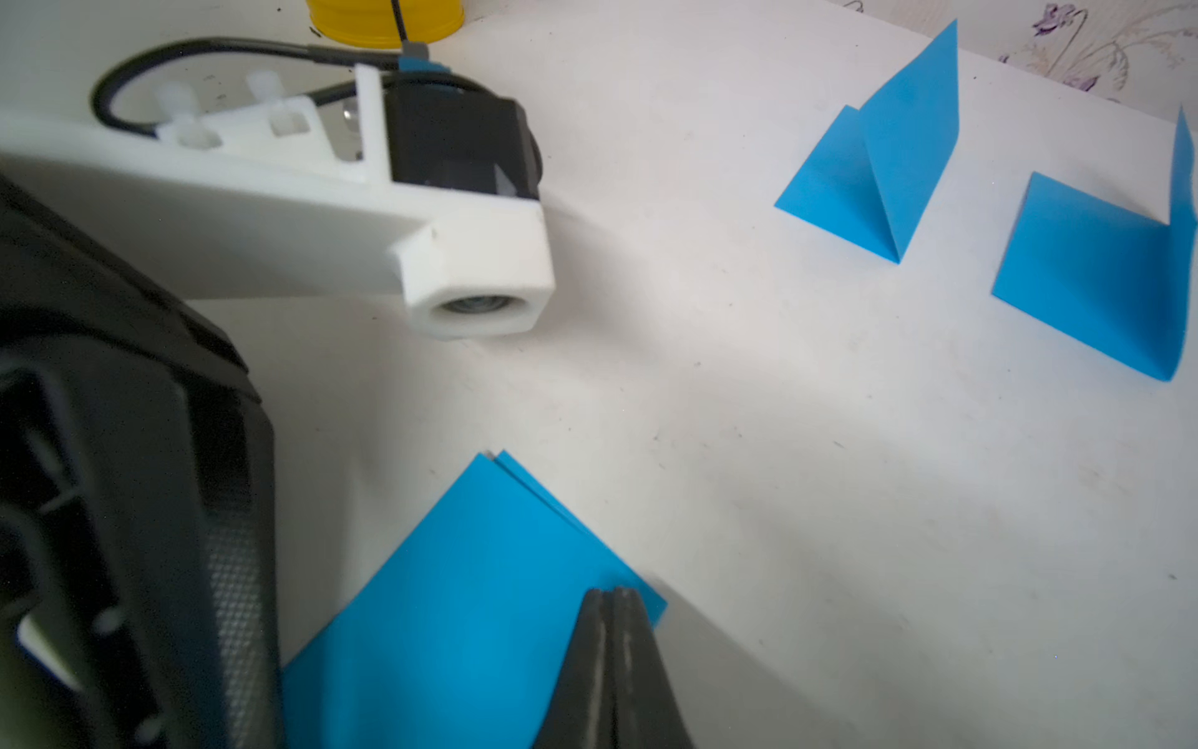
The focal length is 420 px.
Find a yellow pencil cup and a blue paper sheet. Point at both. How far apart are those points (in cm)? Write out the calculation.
Yellow pencil cup: pixel (347, 27), depth ≈ 23.7 cm
Blue paper sheet: pixel (908, 110), depth ≈ 18.0 cm
Difference in the image plane ≈ 28.7 cm
Depth difference = 23.7 - 18.0 = 5.7 cm
Straight-line distance = sqrt(difference in the image plane^2 + depth difference^2) = sqrt(28.7^2 + 5.7^2) = 29.3 cm
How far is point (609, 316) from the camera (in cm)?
14.7
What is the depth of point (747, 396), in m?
0.135
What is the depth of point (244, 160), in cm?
7.1
